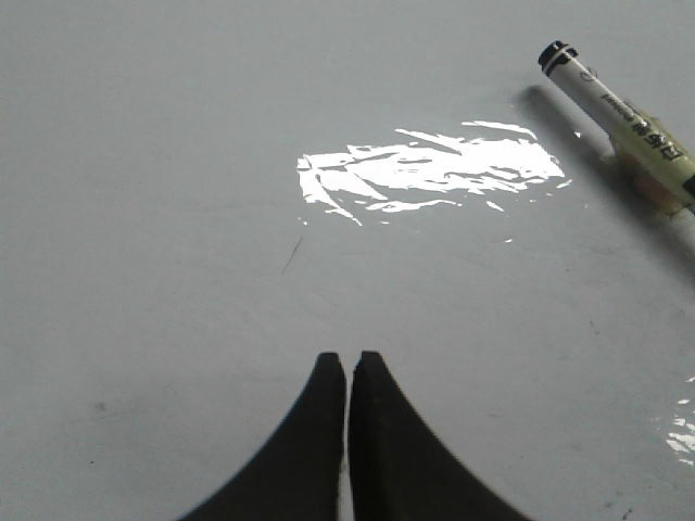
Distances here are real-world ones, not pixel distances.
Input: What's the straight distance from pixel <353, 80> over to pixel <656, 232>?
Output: The 3D distance between pixel <353, 80> and pixel <656, 232> comes to 14.9 centimeters.
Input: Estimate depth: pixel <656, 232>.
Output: Looking through the camera, pixel <656, 232> is about 23.2 centimeters away.
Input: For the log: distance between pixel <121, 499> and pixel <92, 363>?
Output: As the crow flies, pixel <121, 499> to pixel <92, 363> is 4.7 centimeters.
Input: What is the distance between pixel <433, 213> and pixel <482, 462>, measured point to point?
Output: From pixel <433, 213> to pixel <482, 462> it is 9.7 centimeters.
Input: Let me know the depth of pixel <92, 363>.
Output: In this image, the depth of pixel <92, 363> is roughly 19.0 centimeters.
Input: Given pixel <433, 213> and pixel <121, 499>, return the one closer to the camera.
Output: Comparing how far pixel <433, 213> and pixel <121, 499> are from the camera, the nearer is pixel <121, 499>.
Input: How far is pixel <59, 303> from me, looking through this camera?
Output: Pixel <59, 303> has a depth from the camera of 19.7 centimeters.
